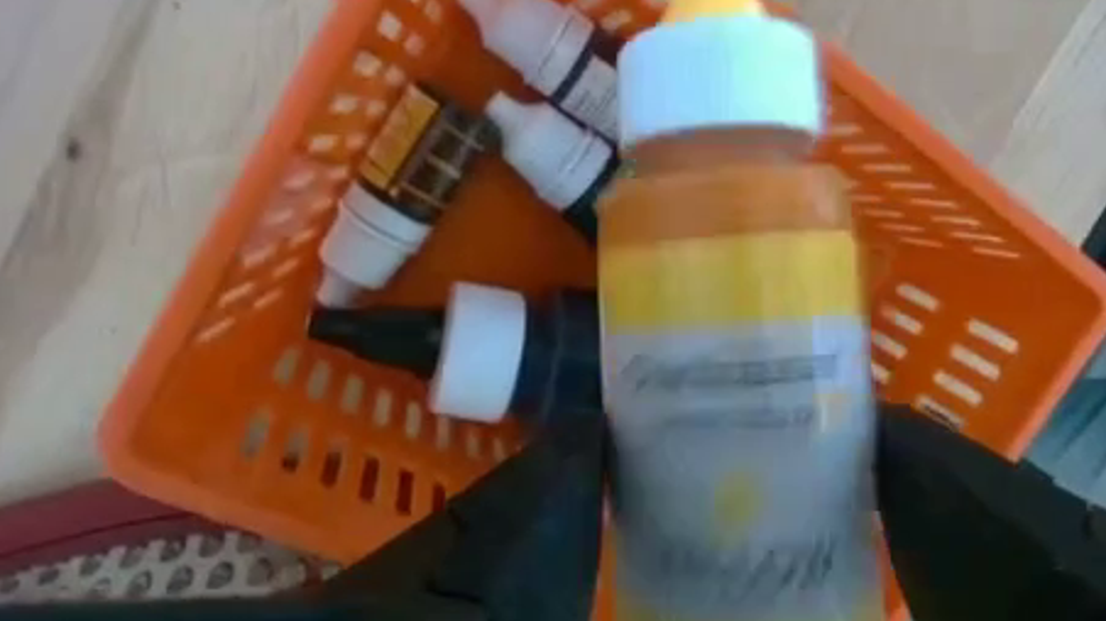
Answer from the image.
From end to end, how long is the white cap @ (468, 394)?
about 0.025 m
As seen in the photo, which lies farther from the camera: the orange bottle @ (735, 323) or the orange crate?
the orange crate
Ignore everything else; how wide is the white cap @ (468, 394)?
about 0.015 m
